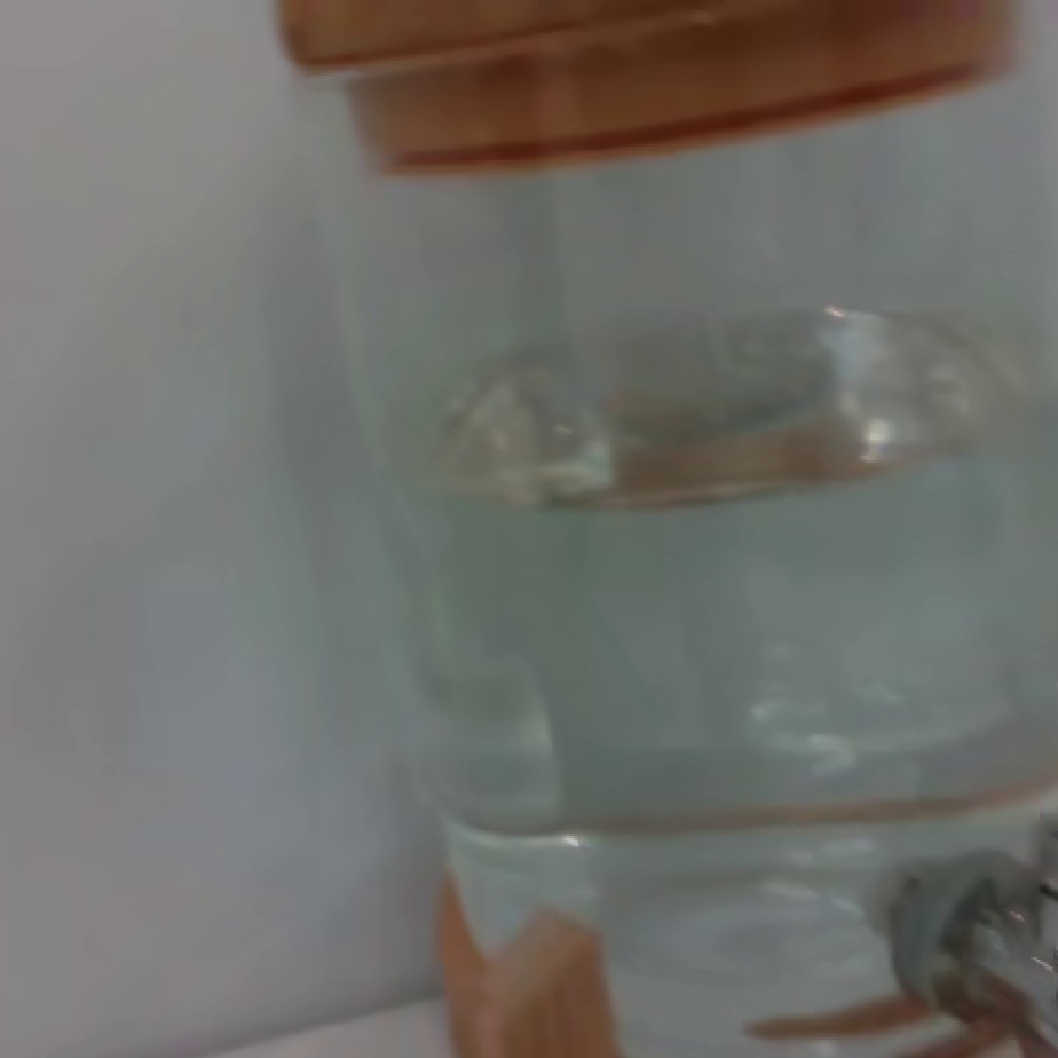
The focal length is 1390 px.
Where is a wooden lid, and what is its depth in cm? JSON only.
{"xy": [461, 85], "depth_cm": 23.3}
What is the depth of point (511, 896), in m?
0.30
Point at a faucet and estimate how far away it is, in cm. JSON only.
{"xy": [999, 937], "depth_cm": 26.0}
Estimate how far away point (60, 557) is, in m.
0.41
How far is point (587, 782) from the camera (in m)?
0.28
